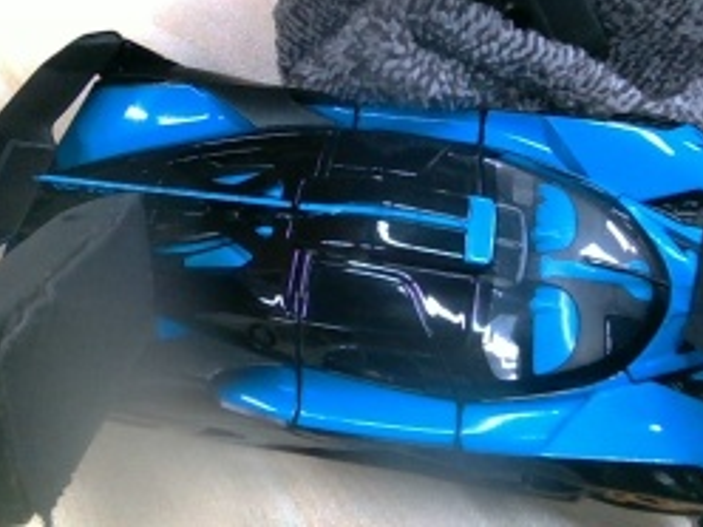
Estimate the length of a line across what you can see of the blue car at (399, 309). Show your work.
Actual span ≈ 6.0 cm
Edges: (374, 449), (435, 111)
Span in pixels = sqrt((435 - 374)^2 + (449 - 111)^2) = 343 px
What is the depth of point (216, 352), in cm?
9.5
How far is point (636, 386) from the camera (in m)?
0.093
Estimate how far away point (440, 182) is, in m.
0.101
